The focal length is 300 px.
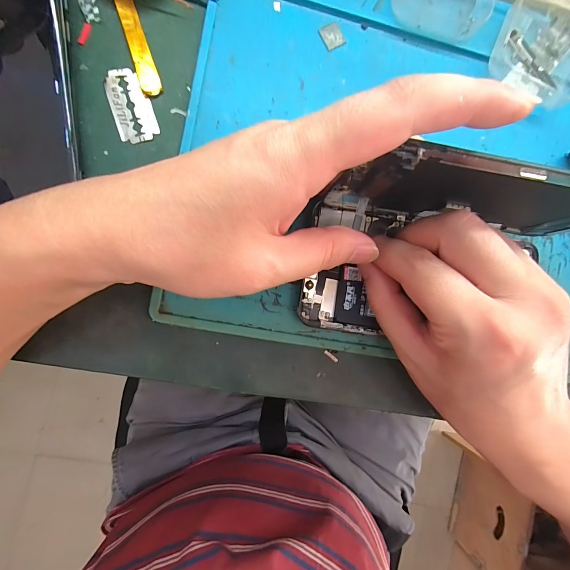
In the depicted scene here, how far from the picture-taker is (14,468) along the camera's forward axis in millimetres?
837

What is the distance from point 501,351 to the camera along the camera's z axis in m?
0.118

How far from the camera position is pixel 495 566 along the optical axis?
842 mm

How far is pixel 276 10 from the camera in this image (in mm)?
186

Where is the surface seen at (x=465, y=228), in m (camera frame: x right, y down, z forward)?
(0.078, -0.025, 0.131)

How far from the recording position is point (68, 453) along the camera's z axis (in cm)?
87.8

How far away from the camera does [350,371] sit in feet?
0.626

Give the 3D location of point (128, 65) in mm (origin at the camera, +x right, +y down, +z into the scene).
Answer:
(-91, -127, 175)

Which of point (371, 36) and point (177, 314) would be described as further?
point (371, 36)

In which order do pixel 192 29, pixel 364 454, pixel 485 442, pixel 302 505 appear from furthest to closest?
pixel 364 454 > pixel 302 505 > pixel 192 29 > pixel 485 442

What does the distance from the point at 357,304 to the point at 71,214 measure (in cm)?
14.6

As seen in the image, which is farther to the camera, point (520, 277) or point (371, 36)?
point (371, 36)

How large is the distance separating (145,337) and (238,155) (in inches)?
4.77

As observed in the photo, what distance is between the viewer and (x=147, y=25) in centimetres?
17.7

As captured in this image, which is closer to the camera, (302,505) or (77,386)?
(302,505)

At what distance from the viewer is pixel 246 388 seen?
182 mm

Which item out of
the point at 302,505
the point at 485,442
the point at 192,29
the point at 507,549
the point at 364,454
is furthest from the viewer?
the point at 507,549

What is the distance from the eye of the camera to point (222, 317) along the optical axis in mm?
177

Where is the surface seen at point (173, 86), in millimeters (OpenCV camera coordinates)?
(-66, -117, 179)

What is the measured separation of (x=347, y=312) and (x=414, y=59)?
0.172 m

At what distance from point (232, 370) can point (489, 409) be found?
0.131m

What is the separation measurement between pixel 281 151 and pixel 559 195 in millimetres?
187

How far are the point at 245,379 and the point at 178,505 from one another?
193mm
